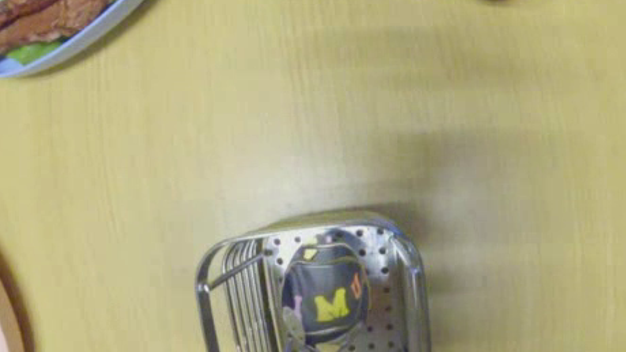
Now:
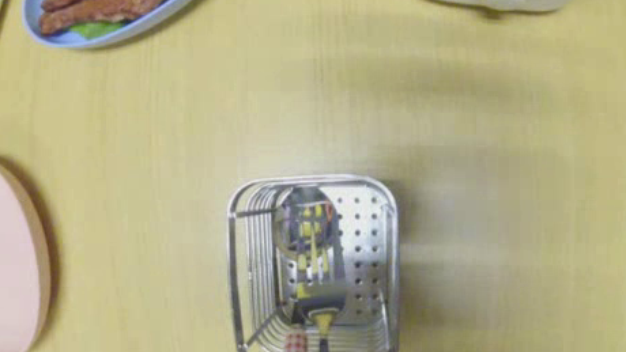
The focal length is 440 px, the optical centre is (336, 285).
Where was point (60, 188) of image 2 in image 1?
[17, 237]
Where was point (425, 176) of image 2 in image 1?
[437, 192]
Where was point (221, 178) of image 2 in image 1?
[193, 210]
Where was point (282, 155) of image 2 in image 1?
[262, 179]
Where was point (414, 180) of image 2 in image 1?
[424, 198]
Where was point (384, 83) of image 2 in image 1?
[376, 84]
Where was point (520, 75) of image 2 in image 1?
[533, 64]
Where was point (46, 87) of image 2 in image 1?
out of view
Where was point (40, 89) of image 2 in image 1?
out of view
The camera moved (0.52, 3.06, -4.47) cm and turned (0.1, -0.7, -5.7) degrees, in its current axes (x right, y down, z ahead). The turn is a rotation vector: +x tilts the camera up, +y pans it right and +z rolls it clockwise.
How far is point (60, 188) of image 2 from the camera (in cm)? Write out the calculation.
Same point in image 1: (17, 237)
Lens distortion: too large to triangulate
Depth by eye ≈ 29.8 cm
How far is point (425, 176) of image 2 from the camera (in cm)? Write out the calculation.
Same point in image 1: (437, 192)
Lens distortion: too large to triangulate
Depth by eye ≈ 27.7 cm
